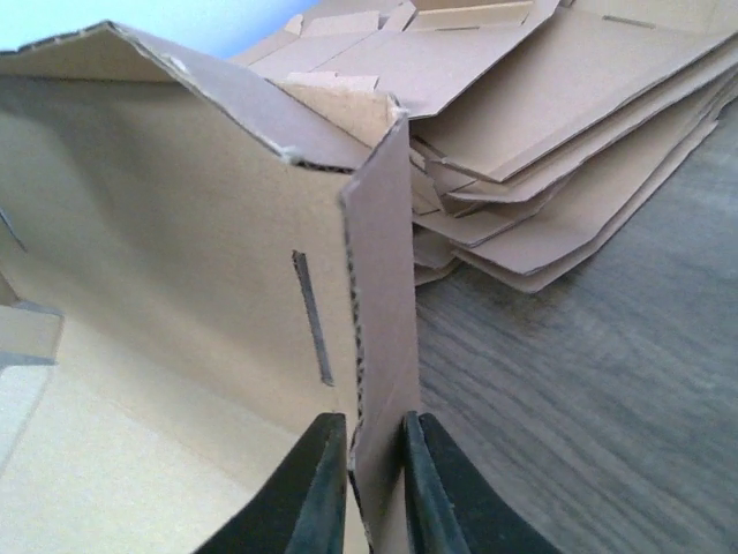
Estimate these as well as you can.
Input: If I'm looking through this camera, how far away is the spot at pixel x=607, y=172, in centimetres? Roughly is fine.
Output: Seen from the camera, the spot at pixel x=607, y=172 lies at a depth of 28cm.
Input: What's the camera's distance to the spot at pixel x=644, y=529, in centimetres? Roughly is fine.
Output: The distance from the camera to the spot at pixel x=644, y=529 is 17cm.
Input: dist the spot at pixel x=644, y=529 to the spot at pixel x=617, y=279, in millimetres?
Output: Taking depth into account, the spot at pixel x=644, y=529 and the spot at pixel x=617, y=279 are 122mm apart.
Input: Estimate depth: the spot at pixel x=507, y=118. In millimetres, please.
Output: Relative to the camera, the spot at pixel x=507, y=118 sits at a depth of 331mm.
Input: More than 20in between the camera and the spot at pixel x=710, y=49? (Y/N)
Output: N
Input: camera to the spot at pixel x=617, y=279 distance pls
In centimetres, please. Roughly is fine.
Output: In camera coordinates, the spot at pixel x=617, y=279 has a depth of 24cm.
